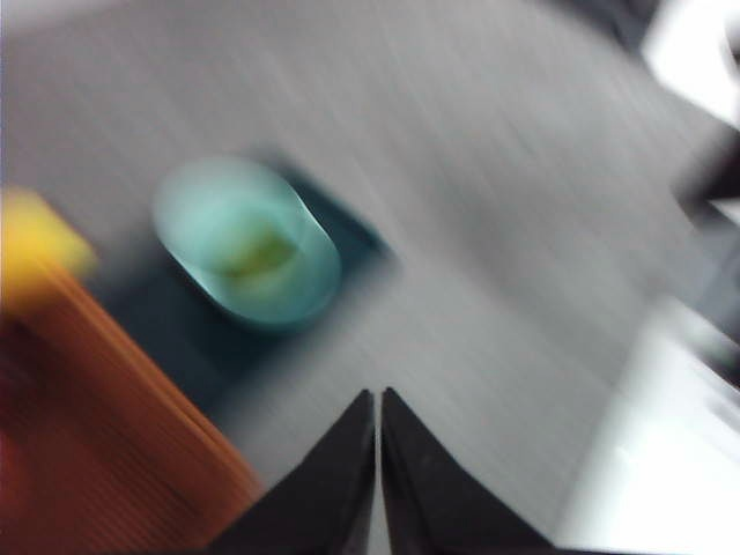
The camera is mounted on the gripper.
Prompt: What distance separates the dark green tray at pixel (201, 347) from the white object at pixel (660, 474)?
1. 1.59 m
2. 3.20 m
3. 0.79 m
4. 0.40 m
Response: 4

